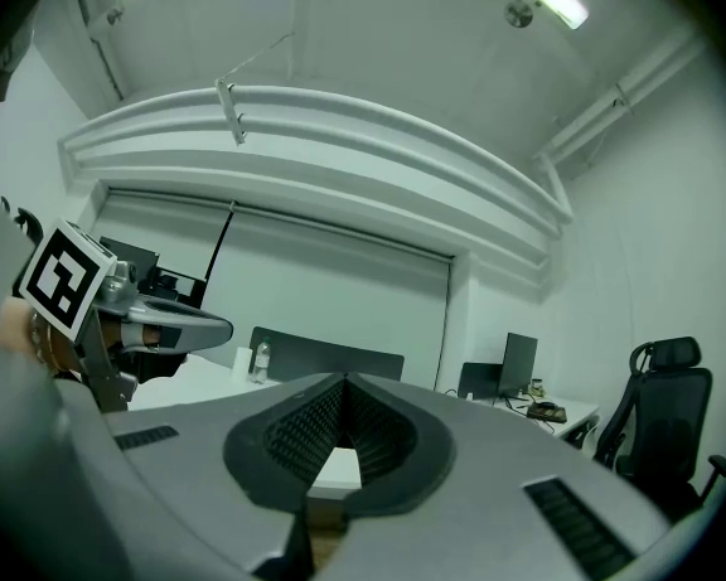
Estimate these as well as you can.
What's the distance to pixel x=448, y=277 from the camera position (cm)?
147.9 centimetres

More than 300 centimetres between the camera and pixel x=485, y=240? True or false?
False

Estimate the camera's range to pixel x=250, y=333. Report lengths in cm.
108.5 centimetres

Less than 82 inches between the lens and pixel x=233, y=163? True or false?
True

